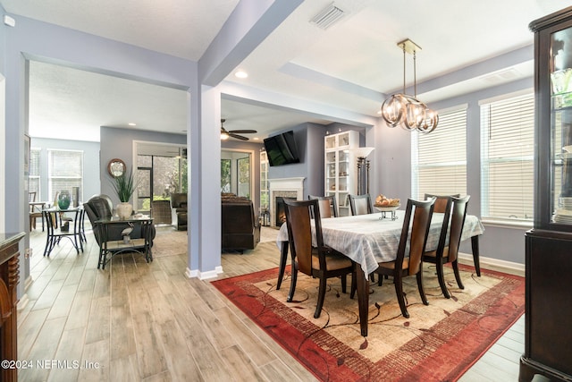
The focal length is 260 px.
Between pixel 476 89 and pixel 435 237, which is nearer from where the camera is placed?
pixel 435 237

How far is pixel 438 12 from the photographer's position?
2.44 meters

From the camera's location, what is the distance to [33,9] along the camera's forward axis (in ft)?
7.68

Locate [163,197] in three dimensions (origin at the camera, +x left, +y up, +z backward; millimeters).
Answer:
(3960, -202, -8445)

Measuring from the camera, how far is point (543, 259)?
1.45 metres

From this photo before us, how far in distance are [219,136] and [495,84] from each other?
3.91 metres

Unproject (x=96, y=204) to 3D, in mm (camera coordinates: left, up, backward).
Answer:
(3161, -224, -4383)

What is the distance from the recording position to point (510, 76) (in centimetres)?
343

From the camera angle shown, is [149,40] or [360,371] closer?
[360,371]

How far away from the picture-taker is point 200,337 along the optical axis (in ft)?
6.36

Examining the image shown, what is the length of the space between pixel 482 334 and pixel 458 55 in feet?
10.2

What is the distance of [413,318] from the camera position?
222 cm

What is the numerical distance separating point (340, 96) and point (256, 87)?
4.43 ft

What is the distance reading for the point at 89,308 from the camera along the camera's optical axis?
2424 mm

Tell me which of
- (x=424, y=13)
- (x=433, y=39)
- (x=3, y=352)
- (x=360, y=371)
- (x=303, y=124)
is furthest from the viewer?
(x=303, y=124)

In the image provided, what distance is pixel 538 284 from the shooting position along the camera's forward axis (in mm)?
1475

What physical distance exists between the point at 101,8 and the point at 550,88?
340cm

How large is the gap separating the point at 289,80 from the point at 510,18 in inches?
92.9

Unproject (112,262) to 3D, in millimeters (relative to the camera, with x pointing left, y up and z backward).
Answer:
(2621, -1078, -3951)

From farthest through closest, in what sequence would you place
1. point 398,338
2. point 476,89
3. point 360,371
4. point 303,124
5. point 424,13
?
point 303,124 → point 476,89 → point 424,13 → point 398,338 → point 360,371

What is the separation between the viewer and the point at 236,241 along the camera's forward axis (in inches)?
176

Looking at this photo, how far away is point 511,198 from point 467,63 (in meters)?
1.94
